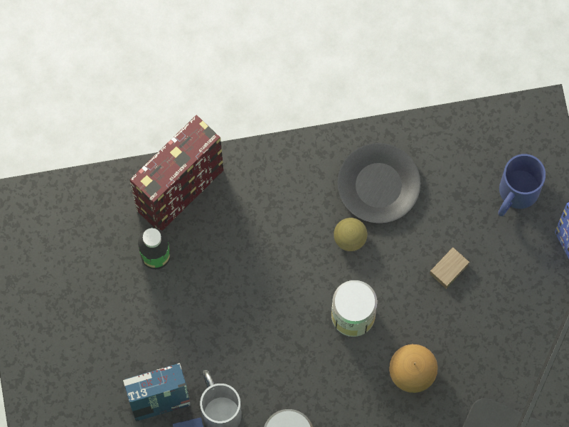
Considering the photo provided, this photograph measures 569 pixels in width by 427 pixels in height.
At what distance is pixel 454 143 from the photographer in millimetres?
4328

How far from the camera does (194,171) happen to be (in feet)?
13.62

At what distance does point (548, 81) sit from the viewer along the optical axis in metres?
5.11

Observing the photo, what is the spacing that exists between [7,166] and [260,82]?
1.772 feet

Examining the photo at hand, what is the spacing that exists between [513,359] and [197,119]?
67.0cm

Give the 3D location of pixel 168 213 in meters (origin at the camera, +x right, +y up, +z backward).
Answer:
(-0.194, -0.001, -4.234)

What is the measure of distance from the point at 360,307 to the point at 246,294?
0.737ft

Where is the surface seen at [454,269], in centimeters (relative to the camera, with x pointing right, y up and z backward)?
(28.7, -9.4, -424.9)

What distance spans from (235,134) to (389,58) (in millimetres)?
351

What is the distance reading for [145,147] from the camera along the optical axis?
199.98 inches

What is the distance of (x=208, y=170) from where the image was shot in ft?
13.87

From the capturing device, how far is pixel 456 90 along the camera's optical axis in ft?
16.76

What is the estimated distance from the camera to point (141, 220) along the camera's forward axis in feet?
14.09

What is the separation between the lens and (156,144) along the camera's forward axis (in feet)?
16.67
